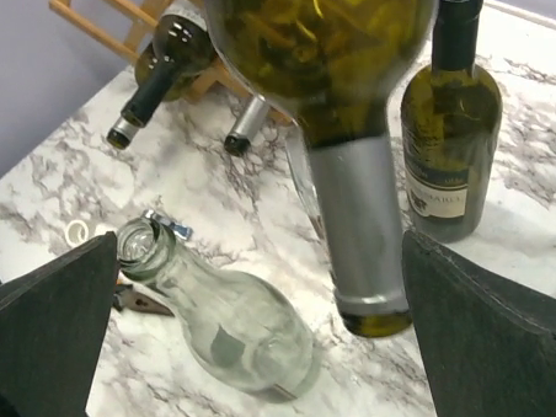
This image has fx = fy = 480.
| far object pixel (552, 214) vs pixel (197, 86) | pixel (197, 86) |
| sensor-to-pixel (9, 314) distance (m) | 0.090 |
| 3D distance between pixel (491, 249) and pixel (546, 230) (m) | 0.058 |
| range pixel (197, 86) to pixel (270, 58) (m) | 0.519 |
| depth of pixel (270, 58) (m) | 0.133 |
| pixel (549, 5) depth estimate (m) | 0.598 |
